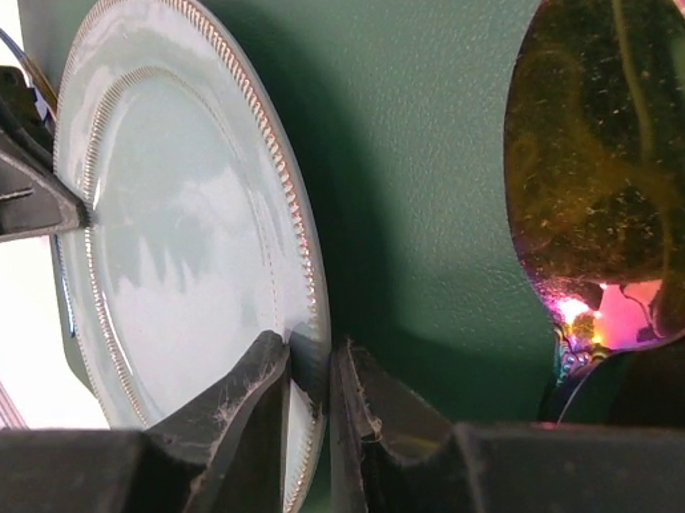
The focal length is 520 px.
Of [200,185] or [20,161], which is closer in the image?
[200,185]

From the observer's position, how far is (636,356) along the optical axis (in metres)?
0.101

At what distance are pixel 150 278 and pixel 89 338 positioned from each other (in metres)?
0.089

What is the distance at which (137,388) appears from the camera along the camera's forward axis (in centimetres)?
27.4

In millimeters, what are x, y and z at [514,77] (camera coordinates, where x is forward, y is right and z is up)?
(97, 31, 32)

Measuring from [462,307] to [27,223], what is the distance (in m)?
0.256

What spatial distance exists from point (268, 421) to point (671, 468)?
0.064 metres

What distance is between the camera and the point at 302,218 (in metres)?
0.134

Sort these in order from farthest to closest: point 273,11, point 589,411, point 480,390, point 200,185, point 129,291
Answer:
point 129,291
point 200,185
point 273,11
point 480,390
point 589,411

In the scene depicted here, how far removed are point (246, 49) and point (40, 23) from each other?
9.09 inches

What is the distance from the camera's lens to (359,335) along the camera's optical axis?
15.9 cm

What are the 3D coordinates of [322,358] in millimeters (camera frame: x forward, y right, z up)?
(136, -5, -27)

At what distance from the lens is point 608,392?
0.106 metres

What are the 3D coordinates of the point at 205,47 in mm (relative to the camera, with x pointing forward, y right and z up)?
(156, -41, 63)

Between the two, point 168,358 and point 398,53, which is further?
point 168,358

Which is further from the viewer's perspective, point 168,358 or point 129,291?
point 129,291

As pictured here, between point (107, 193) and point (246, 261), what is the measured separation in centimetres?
12.8

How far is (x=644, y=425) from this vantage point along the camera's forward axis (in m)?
0.102

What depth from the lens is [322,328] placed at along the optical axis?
13.5 cm

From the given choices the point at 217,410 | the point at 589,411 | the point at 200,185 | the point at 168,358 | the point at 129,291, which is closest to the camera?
the point at 217,410

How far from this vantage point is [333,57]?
150mm

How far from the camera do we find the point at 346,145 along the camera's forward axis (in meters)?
0.151

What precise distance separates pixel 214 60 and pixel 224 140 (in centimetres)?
2.6
